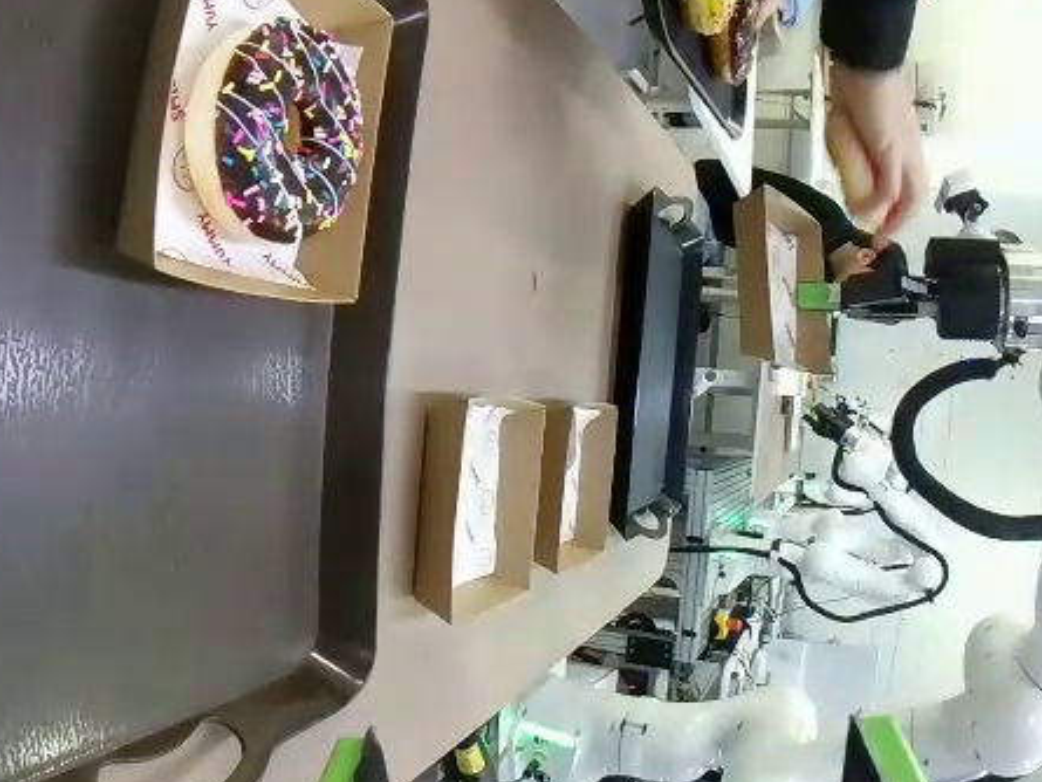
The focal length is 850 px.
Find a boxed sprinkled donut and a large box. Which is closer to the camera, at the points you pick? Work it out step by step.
Boxed sprinkled donut: pixel (256, 120), depth ~ 27.6 cm
Large box: pixel (783, 258), depth ~ 64.1 cm
Comparison: 27.6 < 64.1
Closer to the camera: boxed sprinkled donut
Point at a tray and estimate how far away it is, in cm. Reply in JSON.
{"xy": [136, 453], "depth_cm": 29.2}
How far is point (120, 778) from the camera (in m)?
0.282
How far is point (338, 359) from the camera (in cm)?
41.3
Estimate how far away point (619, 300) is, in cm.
88.7
